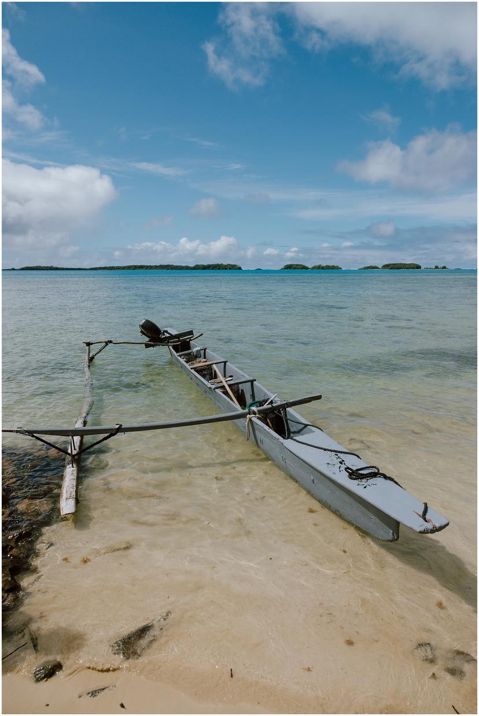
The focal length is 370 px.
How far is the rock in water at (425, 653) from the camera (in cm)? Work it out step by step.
Endpoints: (418, 642), (435, 664)
True size ≈ 26.9 cm
Size in the image = √((435 − 418)² + (664 − 642)²) = 28 px
Depth = focal length × true size ÷ size in the image = 370 × 26.9 ÷ 28 = 355.5 cm
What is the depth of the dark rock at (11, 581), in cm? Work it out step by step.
Endpoints: (6, 568), (6, 593)
True size ≈ 30.3 cm
Size in the image = 593 − 568 = 25 px
Depth = focal length × true size ÷ size in the image = 370 × 30.3 ÷ 25 = 448.4 cm
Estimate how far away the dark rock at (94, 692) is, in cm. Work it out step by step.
Endpoints: (79, 698), (114, 686)
True size ≈ 32.8 cm
Size in the image = √((114 − 79)² + (698 − 686)²) = 37 px
Depth = focal length × true size ÷ size in the image = 370 × 32.8 ÷ 37 = 328.0 cm
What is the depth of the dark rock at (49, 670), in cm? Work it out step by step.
Endpoints: (33, 679), (61, 662)
True size ≈ 30.3 cm
Size in the image = √((61 − 33)² + (679 − 662)²) = 33 px
Depth = focal length × true size ÷ size in the image = 370 × 30.3 ÷ 33 = 339.7 cm
